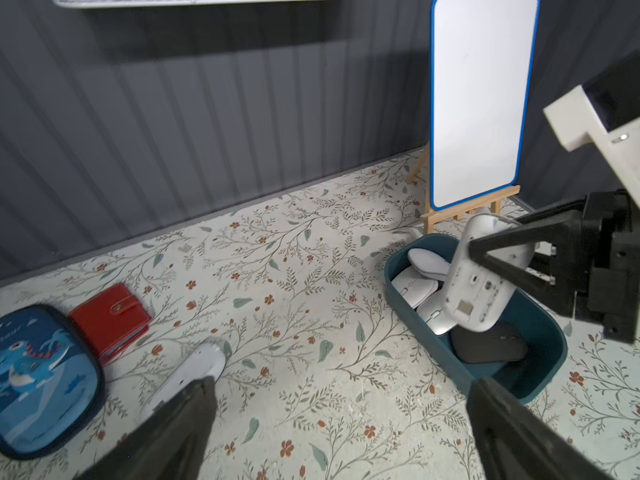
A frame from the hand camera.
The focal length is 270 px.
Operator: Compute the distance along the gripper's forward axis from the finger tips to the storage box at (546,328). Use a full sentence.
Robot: The forward offset of the storage box at (546,328) from the gripper's fingertips along the tool axis is 8.8 inches.
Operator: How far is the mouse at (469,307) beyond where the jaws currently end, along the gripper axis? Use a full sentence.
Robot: The along-axis distance from the fingertips to the mouse at (469,307) works out to 5.2 inches.
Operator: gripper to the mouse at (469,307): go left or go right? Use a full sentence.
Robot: Compared with the jaws, the mouse at (469,307) is off to the right.
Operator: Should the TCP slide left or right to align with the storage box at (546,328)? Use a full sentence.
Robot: From the hand's current position, the storage box at (546,328) is to the right.
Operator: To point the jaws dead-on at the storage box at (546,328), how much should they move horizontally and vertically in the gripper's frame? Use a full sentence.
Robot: It's 11.6 inches to the right and 7.4 inches down in the gripper's frame.
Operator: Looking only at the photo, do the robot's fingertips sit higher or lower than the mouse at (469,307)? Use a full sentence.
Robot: The robot's fingertips are lower in the photo.
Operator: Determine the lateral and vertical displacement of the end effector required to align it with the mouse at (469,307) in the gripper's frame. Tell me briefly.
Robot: It's 4.8 inches to the right and 3.0 inches down.
